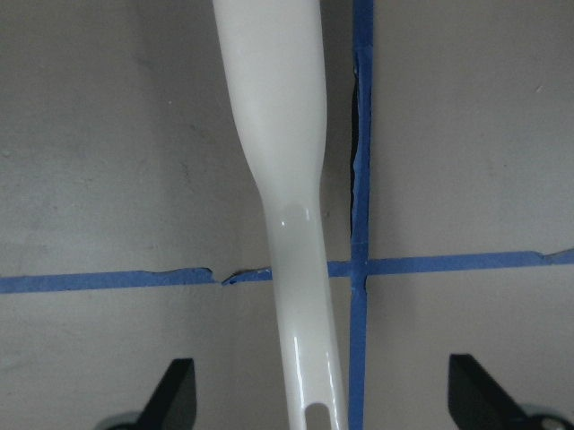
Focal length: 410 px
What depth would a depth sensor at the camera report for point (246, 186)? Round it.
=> Approx. 0.22 m
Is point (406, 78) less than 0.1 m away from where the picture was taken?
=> No
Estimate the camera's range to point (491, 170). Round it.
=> Approx. 0.23 m
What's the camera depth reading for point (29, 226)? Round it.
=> Approx. 0.22 m
